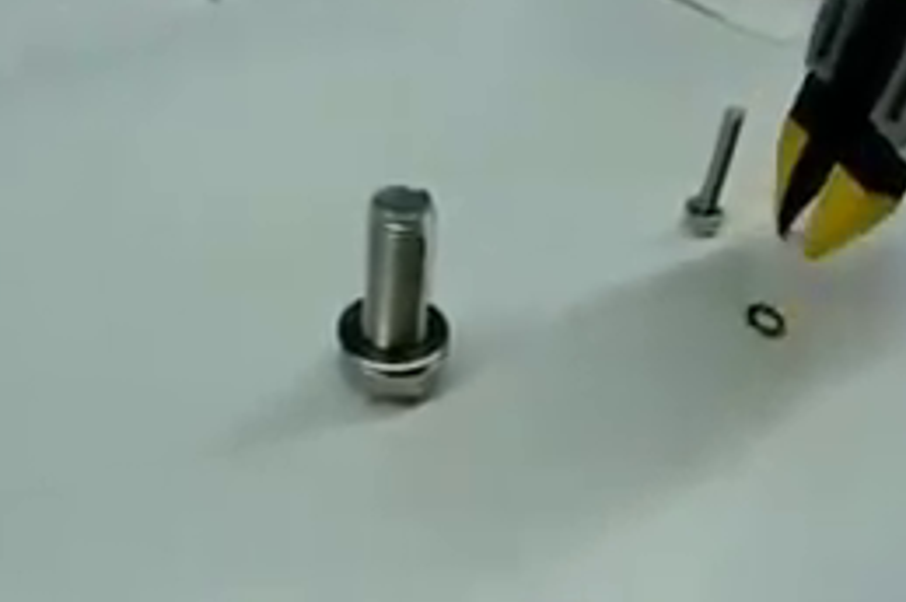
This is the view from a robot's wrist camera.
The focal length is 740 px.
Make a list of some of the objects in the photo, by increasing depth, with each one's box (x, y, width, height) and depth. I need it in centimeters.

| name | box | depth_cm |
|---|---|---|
| silver metal bolt | [339, 186, 109, 216] | 23.3 |
| silver metal bolt | [686, 105, 59, 133] | 32.2 |

